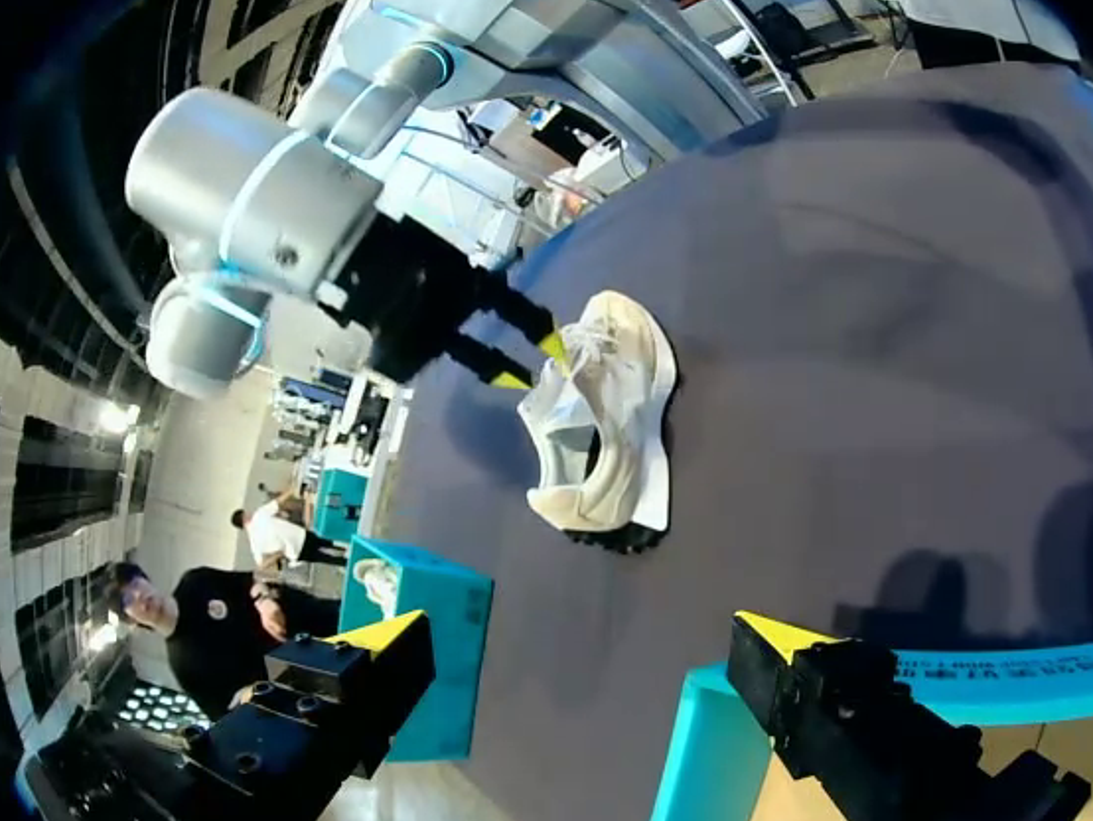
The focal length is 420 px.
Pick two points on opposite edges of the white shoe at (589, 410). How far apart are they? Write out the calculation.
True span ≈ 13.7 cm
Edge pixels: (519, 407), (661, 415)
Apparent span = √((661 - 519)² + (415 - 407)²) = 142 px
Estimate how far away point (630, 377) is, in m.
0.387
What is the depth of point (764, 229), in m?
0.371
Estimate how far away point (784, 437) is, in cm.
31.2
